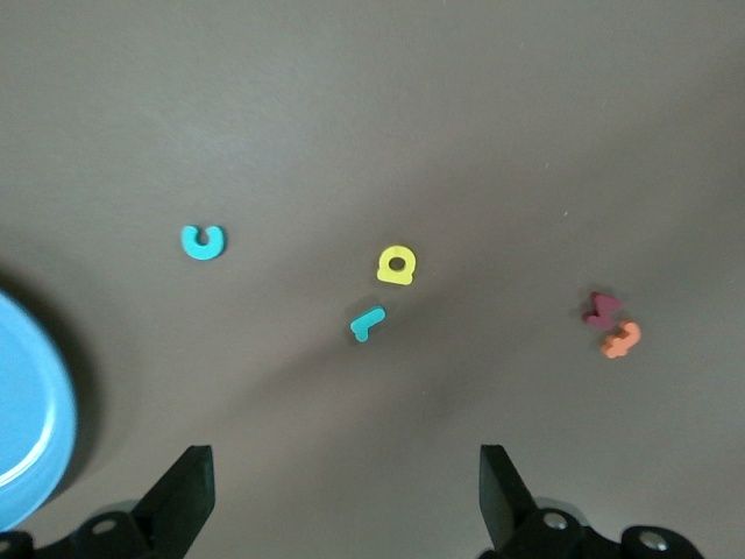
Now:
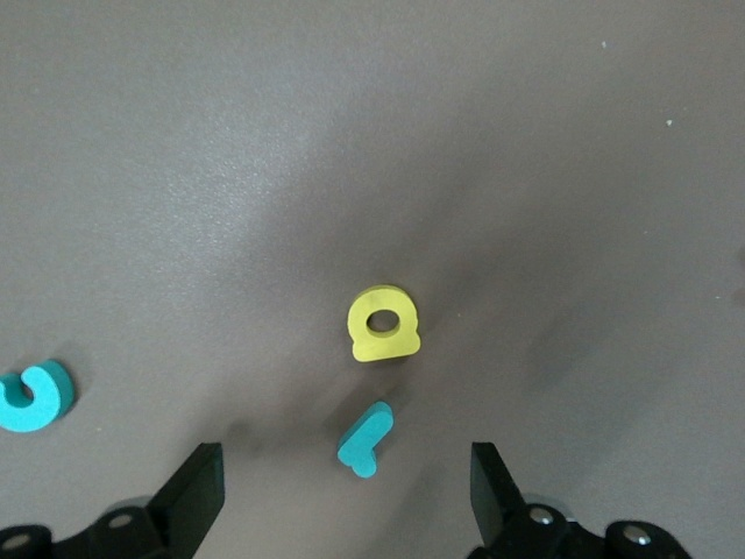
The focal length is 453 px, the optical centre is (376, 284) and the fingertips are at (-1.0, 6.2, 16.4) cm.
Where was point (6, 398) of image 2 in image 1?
[194, 239]
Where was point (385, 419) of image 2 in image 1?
[381, 313]
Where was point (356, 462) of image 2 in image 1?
[358, 332]
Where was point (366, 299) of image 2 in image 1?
[393, 249]
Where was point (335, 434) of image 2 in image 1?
[351, 315]
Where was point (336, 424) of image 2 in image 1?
[353, 310]
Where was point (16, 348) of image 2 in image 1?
[205, 215]
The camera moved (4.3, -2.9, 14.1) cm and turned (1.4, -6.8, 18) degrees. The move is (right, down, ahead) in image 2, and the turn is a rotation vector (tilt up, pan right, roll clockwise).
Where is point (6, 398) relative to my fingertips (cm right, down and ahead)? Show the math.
Same point in image 1: (194, 239)
Lens distortion: small
Without the rotation = (194, 239) rotated by (-1.4, 6.8, -18) degrees = (250, 299)
Disparity in x = 250 − 6 = 244 px
Pixels from centre = 250 − 376 = -126 px
Depth = (focal length × move right − pixels from centre × move ahead) ÷ disparity = (453 × 4.3 − (-126) × 14.1) ÷ 244 = (1947.9 − (-1776.6)) ÷ 244 = 3724.5 ÷ 244 = 15.3 cm
Right of the camera = (x − centre x) × depth ÷ focal length = (6 − 376) × 15.3 ÷ 453 = -12.5 cm
Down from the camera = (y − centre y) × depth ÷ focal length = (398 − 284) × 15.3 ÷ 453 = 3.9 cm
Offset = (right, down, depth) − fingertips = (-12.5, 3.9, 15.3) − (-1.0, 6.2, 16.4) = (-11.5, -2.3, -1.1) cm
Between the fingers? no
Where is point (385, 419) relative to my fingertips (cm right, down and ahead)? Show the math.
Same point in image 1: (381, 313)
Lens distortion: small
Without the rotation = (381, 313) rotated by (-1.4, 6.8, -18) degrees = (445, 313)
Disparity in y = 313 − 419 = -106 px
Pixels from centre = 313 − 284 = 29 px
Depth = (focal length × move down − pixels from centre × move ahead) ÷ disparity = (453 × (-2.9) − 29 × 14.1) ÷ (-106) = (-1313.7 − 408.9) ÷ (-106) = -1722.6 ÷ (-106) = 16.3 cm
Right of the camera = (x − centre x) × depth ÷ focal length = (385 − 376) × 16.3 ÷ 453 = 0.3 cm
Down from the camera = (y − centre y) × depth ÷ focal length = (419 − 284) × 16.3 ÷ 453 = 4.9 cm
Offset = (right, down, depth) − fingertips = (0.3, 4.9, 16.3) − (-1.0, 6.2, 16.4) = (1.3, -1.3, -0.1) cm
Between the fingers? maybe
